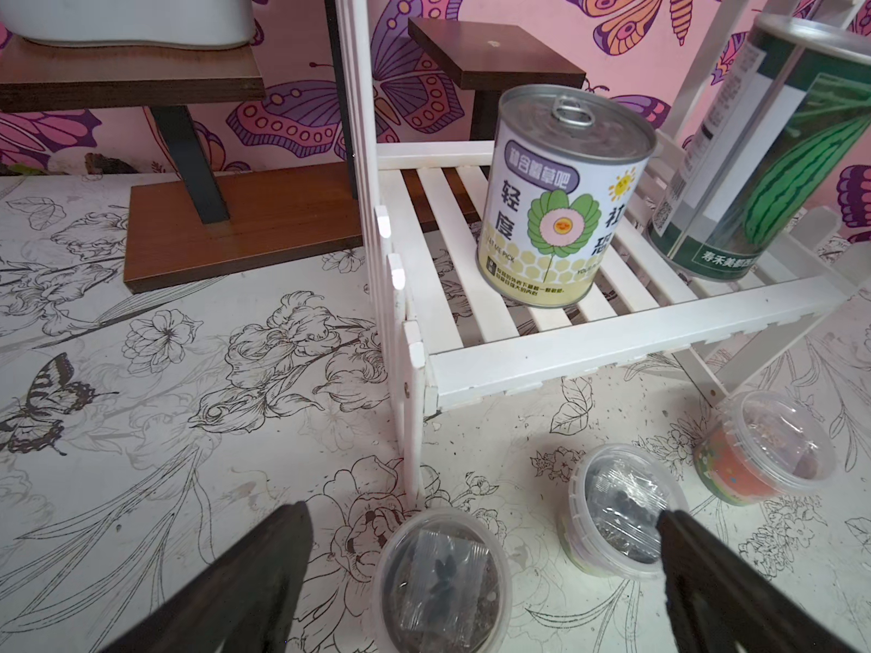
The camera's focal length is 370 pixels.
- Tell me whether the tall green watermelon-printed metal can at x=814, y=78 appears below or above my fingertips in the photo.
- above
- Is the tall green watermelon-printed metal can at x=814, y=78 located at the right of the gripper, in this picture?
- yes
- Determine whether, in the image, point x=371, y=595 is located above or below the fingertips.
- below
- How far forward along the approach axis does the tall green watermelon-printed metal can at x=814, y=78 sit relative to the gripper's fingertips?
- 5.2 in
